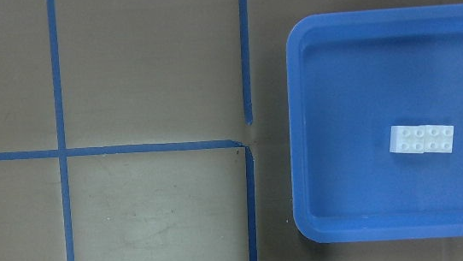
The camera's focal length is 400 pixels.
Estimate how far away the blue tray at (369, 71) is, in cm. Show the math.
True size ≈ 26.4 cm
Edge pixels: (377, 10), (387, 239)
Apparent size = sqrt((387 - 377)^2 + (239 - 10)^2) = 229 px
Depth = focal length * true size / apparent size = 400 * 26.4 / 229 = 46.1 cm
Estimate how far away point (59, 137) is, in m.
0.52
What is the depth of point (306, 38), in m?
0.47
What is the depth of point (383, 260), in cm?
50.5
